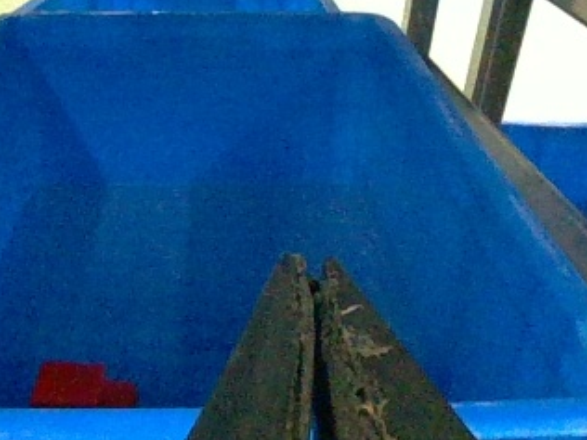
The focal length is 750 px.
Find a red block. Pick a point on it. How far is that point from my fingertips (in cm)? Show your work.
Where the fingertips would meet: at (294, 288), depth ≈ 10.1 cm
Red block: at (80, 387), depth ≈ 39.1 cm
Ahead = object depth − fingertip depth = 39.1 − 10.1 = 29.0 cm
Right of the fingertips ≈ -8.6 cm
Down from the fingertips ≈ 11.7 cm
Distance = √(ahead² + right² + down²) = √(29.0² + (-8.6)² + 11.7²) = 32.4 cm
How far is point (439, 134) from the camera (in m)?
0.444
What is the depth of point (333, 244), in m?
0.599
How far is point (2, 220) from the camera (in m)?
0.565
